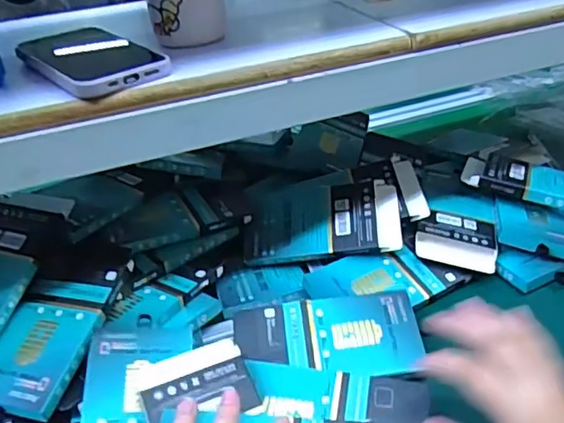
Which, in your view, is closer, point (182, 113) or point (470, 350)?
point (470, 350)

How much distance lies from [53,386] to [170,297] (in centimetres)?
11.9

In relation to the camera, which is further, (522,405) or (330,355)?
(330,355)

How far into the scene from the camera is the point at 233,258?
0.570m

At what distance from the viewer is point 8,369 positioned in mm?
441

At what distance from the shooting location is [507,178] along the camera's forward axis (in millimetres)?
588

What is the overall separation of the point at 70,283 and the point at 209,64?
0.221 m

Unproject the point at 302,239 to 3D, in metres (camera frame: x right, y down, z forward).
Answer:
(0.020, 0.028, 0.559)

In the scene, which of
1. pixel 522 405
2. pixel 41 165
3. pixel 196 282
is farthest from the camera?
pixel 196 282

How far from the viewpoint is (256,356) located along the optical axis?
464mm

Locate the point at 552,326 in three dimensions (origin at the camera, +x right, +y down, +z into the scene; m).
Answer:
(0.262, 0.111, 0.541)

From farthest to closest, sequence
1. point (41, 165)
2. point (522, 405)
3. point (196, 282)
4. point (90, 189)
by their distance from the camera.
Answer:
point (90, 189)
point (196, 282)
point (41, 165)
point (522, 405)

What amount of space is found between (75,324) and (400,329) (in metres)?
0.264

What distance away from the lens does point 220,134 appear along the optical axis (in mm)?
446

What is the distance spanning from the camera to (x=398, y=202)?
56.6cm

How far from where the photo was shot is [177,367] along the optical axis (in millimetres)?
430

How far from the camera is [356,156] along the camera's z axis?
25.99 inches

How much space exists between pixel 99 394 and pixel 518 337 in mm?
298

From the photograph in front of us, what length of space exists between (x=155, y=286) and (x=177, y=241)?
0.166 feet

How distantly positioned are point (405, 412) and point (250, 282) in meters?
0.204

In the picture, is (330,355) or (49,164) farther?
(330,355)

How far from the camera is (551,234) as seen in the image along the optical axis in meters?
0.547

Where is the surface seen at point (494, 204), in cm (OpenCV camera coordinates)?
(22.5, -0.7, 59.4)
